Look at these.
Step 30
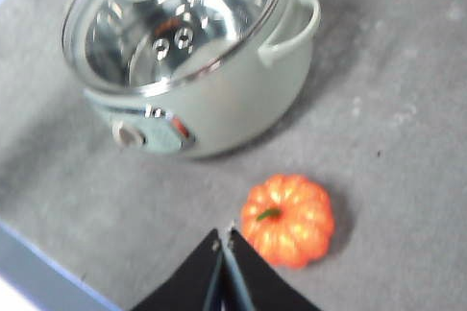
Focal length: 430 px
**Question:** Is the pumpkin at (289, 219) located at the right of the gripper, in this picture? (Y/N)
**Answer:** Y

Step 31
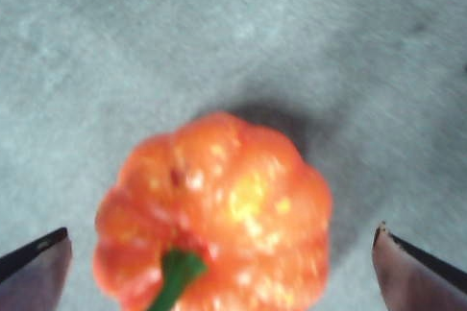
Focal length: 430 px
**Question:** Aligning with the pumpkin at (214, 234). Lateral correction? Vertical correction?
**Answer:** 0.003 metres to the left, then 0.003 metres up

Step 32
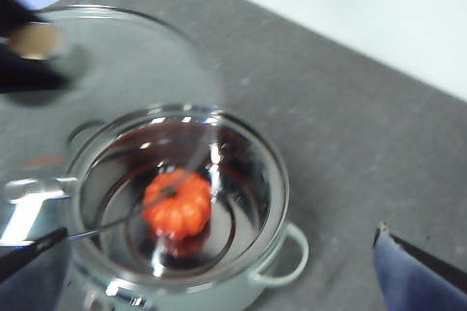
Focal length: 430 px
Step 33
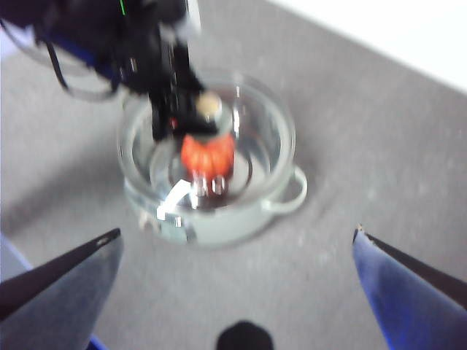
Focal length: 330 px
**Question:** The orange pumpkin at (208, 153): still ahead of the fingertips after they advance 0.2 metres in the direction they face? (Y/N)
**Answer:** Y

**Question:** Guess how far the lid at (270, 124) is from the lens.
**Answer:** 0.489 metres

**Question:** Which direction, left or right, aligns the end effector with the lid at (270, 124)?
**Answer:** Right

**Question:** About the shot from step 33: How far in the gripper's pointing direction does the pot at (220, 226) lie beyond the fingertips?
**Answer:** 0.253 metres

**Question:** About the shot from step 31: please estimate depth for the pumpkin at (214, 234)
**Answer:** 0.132 metres

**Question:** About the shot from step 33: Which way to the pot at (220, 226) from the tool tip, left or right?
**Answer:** Left

